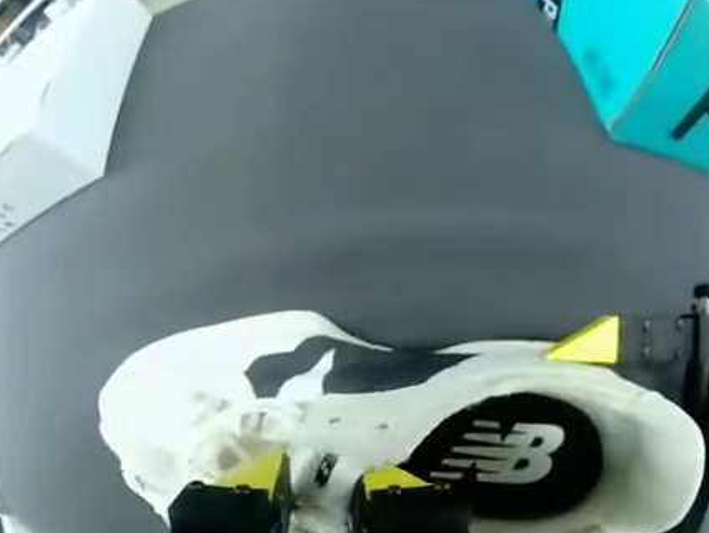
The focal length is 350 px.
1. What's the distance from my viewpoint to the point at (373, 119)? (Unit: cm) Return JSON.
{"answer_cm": 23.0}
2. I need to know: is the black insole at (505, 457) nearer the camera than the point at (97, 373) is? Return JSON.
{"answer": true}
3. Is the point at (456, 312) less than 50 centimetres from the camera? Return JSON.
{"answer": true}
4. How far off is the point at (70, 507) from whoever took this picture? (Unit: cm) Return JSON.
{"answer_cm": 18.7}
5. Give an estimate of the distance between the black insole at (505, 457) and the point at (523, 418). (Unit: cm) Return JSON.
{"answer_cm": 1.9}
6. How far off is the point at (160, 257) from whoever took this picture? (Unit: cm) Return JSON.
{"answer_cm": 22.8}
